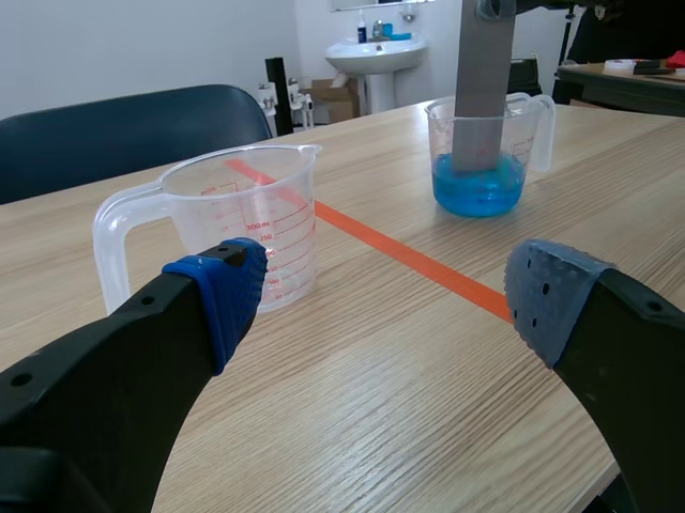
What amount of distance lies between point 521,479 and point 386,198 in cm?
29.8

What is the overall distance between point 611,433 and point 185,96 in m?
0.793

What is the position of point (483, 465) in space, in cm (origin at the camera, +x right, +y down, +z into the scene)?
(5.5, 8.0, 16.7)

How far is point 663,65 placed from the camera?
87.6 centimetres

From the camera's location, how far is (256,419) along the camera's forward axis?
19.5cm

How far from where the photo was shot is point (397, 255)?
0.317 m

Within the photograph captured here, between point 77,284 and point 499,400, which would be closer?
point 499,400

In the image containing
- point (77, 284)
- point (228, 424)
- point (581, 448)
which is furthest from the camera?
point (77, 284)

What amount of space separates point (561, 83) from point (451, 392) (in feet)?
3.813

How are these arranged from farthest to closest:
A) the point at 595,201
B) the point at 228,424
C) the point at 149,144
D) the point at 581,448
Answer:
the point at 149,144 > the point at 595,201 > the point at 228,424 > the point at 581,448

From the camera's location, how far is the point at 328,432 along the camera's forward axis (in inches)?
7.34

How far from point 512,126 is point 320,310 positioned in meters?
0.197

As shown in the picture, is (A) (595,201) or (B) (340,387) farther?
(A) (595,201)

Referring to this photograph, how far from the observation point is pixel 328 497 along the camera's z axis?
16.1cm

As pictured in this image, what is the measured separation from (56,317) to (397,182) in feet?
1.083

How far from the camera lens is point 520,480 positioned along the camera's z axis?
0.160 meters

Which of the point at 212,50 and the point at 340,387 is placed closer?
the point at 340,387

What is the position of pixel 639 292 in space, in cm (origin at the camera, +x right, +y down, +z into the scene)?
(5.8, 0.6, 8.3)

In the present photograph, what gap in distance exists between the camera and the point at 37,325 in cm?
27.7

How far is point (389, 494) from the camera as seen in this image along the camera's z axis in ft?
0.524

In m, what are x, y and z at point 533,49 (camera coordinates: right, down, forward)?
(1.042, -1.196, 2.319)

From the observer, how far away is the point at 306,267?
26.4cm

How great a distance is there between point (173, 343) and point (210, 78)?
8.543ft
